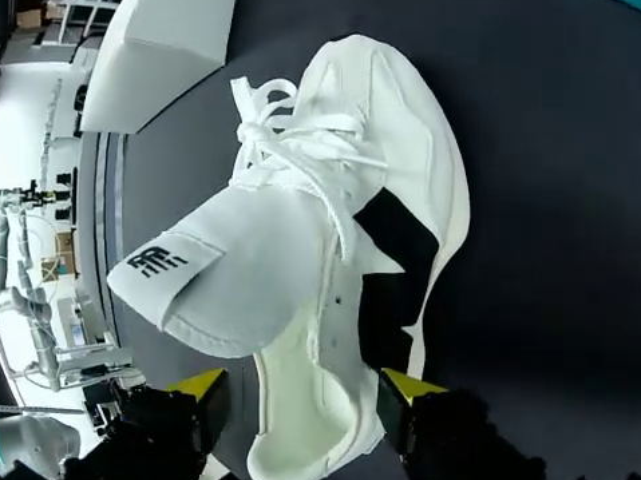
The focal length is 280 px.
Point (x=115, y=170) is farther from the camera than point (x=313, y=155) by 0.534 metres.
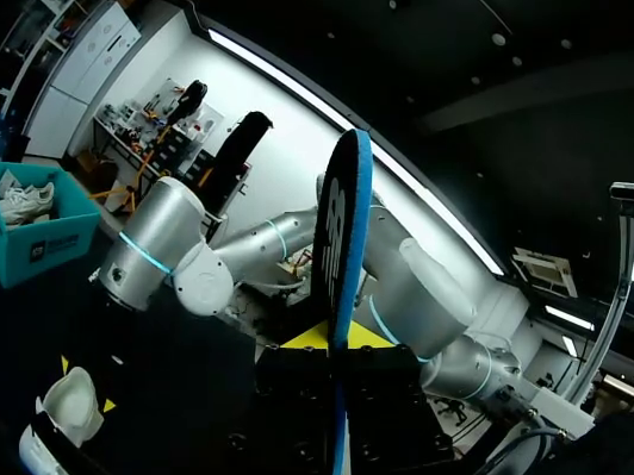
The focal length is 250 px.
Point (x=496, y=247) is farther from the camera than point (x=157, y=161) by 1.070 metres.
